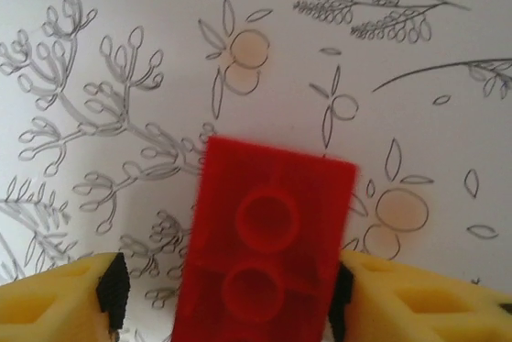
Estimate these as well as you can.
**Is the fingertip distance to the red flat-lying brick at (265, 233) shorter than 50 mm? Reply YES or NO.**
YES

